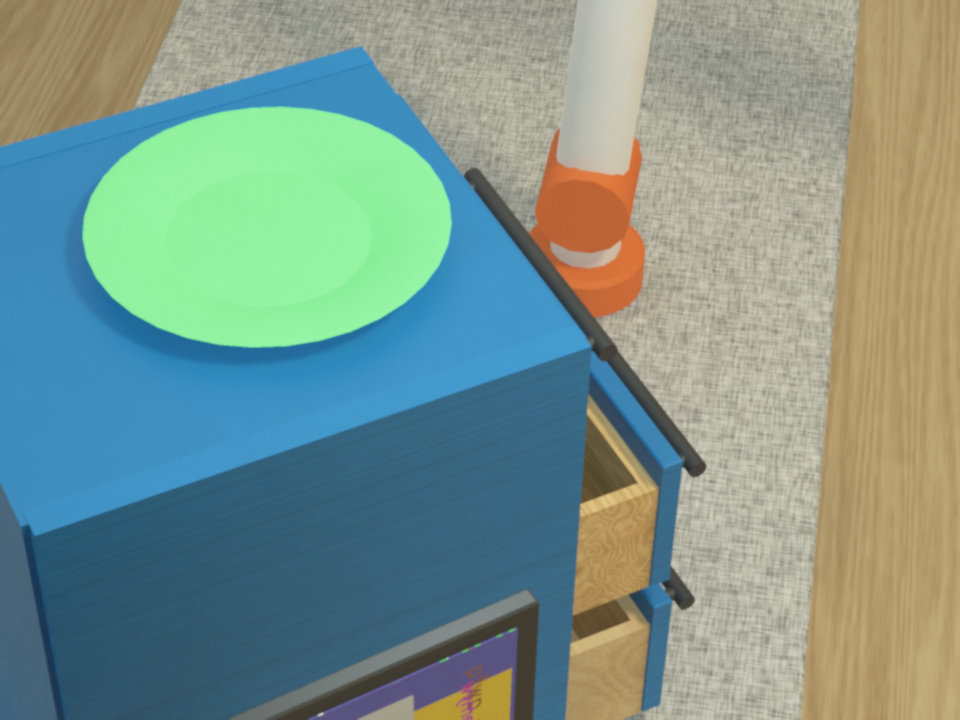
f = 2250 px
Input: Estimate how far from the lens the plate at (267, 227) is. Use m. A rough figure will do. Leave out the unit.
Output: 1.1
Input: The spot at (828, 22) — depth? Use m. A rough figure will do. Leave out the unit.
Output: 1.9
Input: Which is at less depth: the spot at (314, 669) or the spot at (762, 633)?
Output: spot at (314, 669)
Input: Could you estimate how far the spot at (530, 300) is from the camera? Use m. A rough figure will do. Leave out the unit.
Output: 1.1
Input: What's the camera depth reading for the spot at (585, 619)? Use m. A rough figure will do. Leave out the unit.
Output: 1.3
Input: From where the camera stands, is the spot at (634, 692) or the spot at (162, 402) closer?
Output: spot at (162, 402)
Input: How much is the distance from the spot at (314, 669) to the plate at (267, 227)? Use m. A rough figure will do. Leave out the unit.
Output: 0.2
